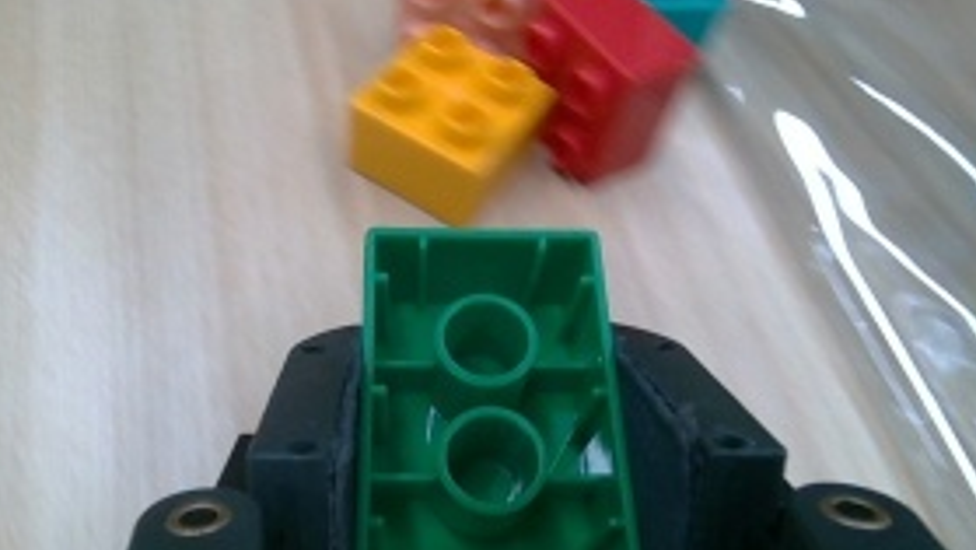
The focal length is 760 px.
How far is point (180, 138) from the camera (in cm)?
17.0
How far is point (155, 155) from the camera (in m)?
0.167
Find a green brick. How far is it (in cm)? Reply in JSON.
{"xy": [494, 481], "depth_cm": 9.4}
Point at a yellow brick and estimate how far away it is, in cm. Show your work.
Position in the image: (453, 106)
Opposite edges: (397, 191), (482, 50)
Size in the image = √((482 - 397)² + (191 - 50)²) = 165 px
Real size ≈ 3.5 cm
Distance = focal length · real size / size in the image = 760 · 3.5 / 165 = 16.1 cm
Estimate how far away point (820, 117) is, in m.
0.190
